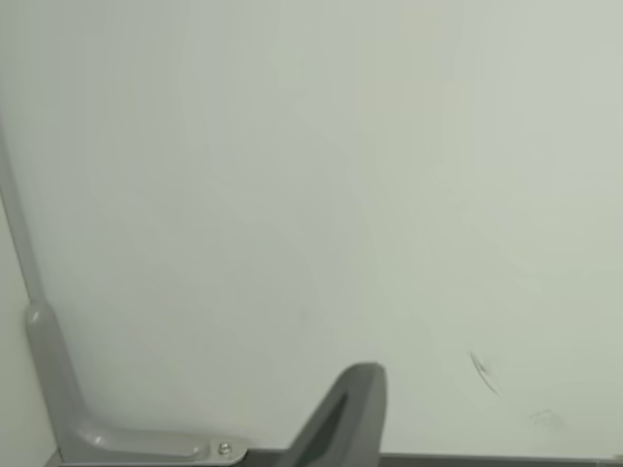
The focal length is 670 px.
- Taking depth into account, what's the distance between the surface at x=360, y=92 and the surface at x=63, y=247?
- approx. 0.392 m
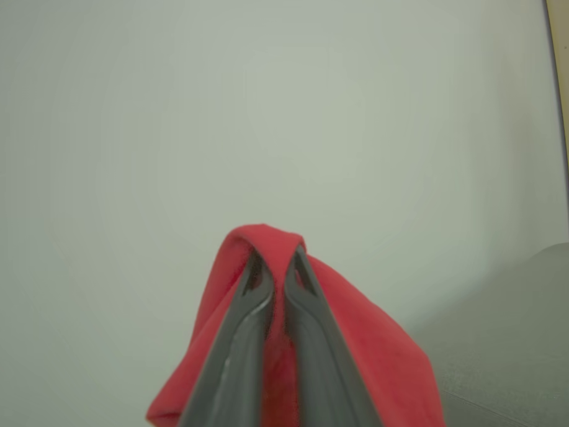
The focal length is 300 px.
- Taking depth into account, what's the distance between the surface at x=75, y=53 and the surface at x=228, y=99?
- approx. 0.246 m
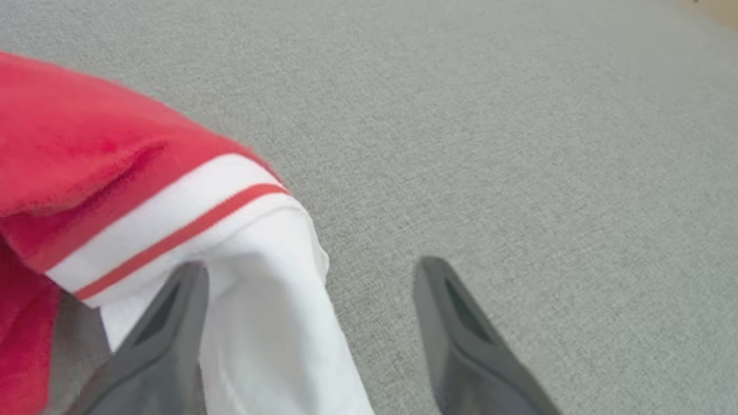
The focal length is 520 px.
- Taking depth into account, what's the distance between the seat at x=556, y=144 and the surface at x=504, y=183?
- approx. 0.073 m
